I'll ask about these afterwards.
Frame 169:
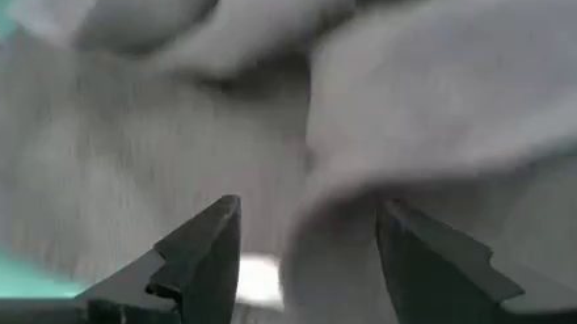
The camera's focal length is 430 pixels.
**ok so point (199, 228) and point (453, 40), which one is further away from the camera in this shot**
Point (453, 40)

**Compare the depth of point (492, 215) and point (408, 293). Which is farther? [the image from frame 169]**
Point (492, 215)

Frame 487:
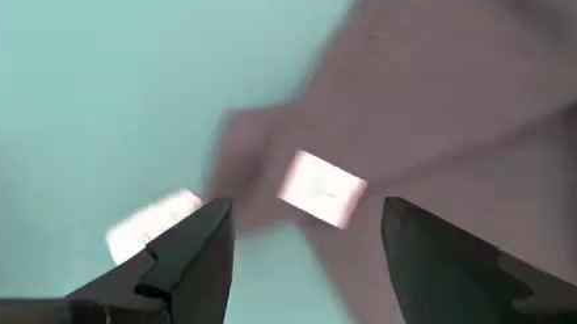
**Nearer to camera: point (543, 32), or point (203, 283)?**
Point (203, 283)

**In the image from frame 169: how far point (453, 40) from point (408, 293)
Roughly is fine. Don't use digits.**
Nine centimetres

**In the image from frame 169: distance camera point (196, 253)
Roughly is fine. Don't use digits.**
Seven centimetres

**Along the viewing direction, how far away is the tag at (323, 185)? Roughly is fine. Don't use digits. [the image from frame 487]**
Twenty-three centimetres

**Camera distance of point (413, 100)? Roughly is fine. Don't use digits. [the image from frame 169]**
Fourteen centimetres

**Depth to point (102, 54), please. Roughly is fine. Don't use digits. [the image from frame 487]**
Twenty-four centimetres

